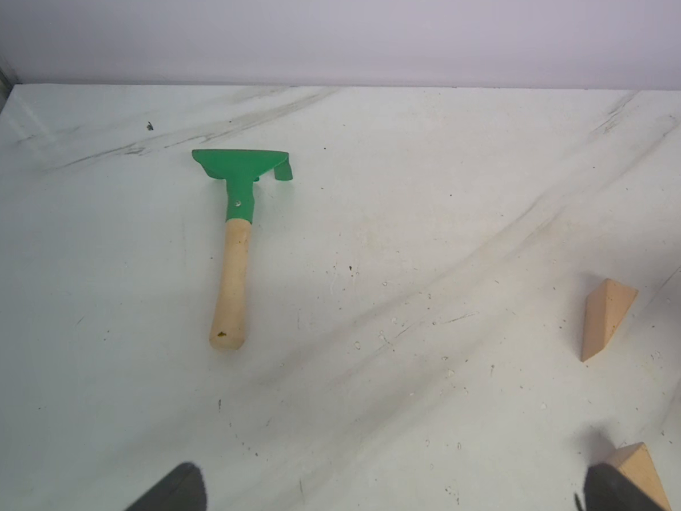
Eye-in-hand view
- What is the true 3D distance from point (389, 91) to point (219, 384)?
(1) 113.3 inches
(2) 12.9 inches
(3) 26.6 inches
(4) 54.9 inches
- 2
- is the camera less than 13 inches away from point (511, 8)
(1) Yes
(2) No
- 2
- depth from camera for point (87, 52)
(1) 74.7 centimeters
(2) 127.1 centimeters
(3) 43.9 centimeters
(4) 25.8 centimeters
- 3
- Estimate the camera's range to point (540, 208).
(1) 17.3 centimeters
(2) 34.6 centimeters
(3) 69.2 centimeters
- 2
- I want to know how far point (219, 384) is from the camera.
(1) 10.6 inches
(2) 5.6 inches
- 1
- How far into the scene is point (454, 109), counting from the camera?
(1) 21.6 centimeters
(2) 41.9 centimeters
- 2
